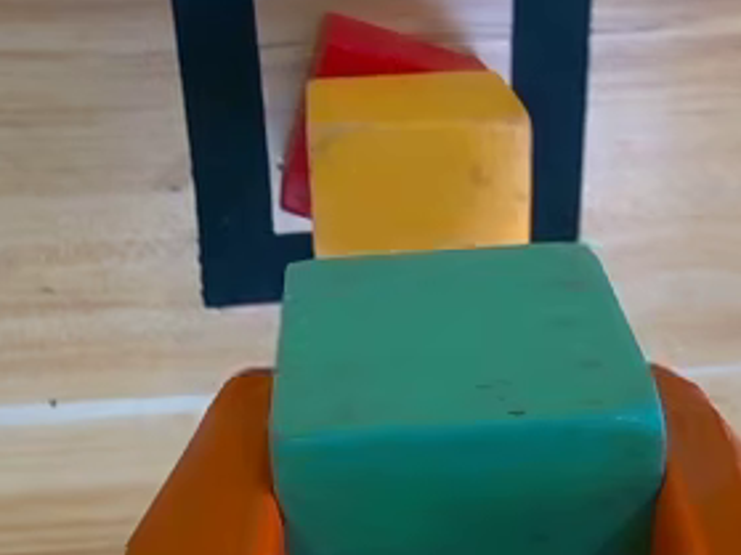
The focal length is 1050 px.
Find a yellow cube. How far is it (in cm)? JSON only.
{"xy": [418, 155], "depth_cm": 18.9}
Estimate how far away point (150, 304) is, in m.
0.283
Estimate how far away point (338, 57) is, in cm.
24.7
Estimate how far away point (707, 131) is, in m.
0.272
